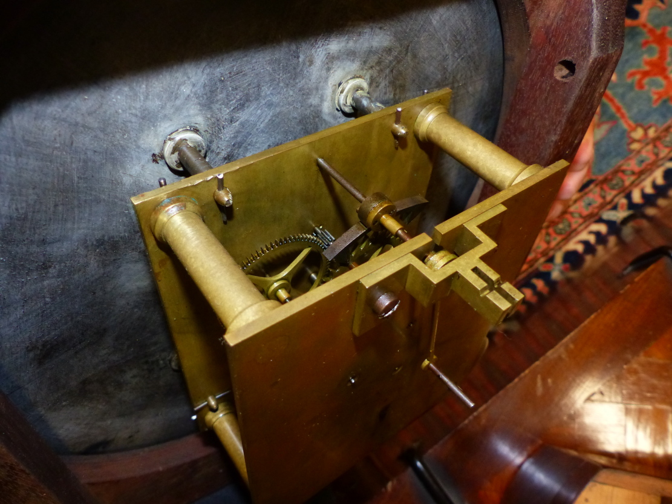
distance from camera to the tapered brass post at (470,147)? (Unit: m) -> 0.294 meters
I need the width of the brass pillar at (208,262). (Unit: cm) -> 1.4 centimeters
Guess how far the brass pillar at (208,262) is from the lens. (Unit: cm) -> 23.6 centimeters
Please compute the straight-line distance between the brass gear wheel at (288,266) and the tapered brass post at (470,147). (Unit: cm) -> 8.8 centimeters
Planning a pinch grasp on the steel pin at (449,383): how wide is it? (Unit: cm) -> 0.3 centimeters
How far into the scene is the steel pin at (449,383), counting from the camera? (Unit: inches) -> 11.3 inches
